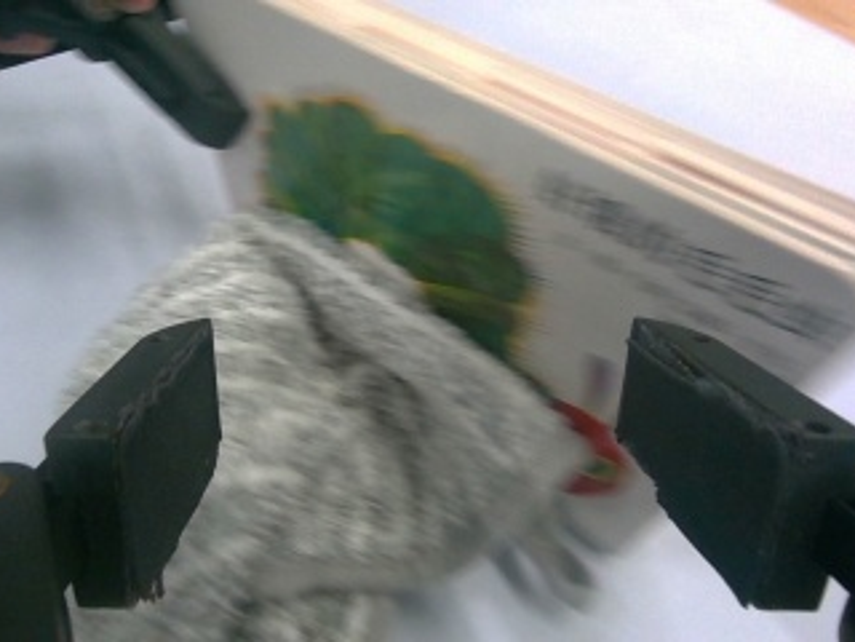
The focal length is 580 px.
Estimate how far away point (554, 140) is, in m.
0.106
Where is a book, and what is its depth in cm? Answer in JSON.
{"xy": [570, 220], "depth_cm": 11.3}
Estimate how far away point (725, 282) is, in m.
0.099
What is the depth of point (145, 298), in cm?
16.9
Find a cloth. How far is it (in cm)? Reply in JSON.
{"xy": [396, 461], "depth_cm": 16.1}
